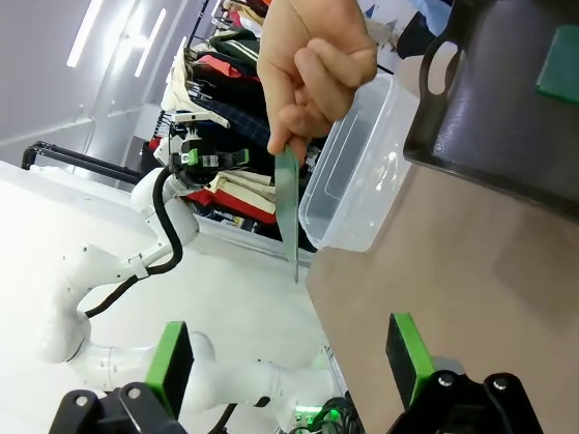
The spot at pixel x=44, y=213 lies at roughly 164.2 cm from the camera.
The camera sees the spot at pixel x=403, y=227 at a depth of 60.0 cm.
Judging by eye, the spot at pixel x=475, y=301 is 39.3 cm from the camera.
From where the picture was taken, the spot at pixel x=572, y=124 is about 27.4 cm away.
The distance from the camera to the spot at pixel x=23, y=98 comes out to 206.8 cm.
